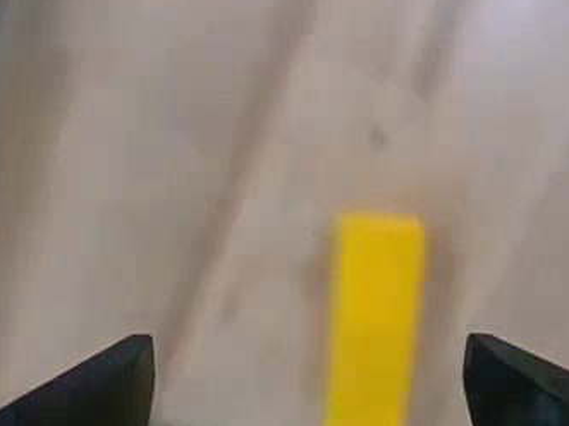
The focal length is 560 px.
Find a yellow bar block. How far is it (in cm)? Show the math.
Location: (377, 325)
Edge pixels: (328, 328), (418, 334)
Span in the image = √((418 - 328)² + (334 - 328)²) = 90 px
Physical span ≈ 2.8 cm
Depth = focal length × physical span / span in the image = 560 × 2.8 / 90 = 17.4 cm
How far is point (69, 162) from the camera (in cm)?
18.7
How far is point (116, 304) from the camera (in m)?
0.196
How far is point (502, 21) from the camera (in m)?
0.167
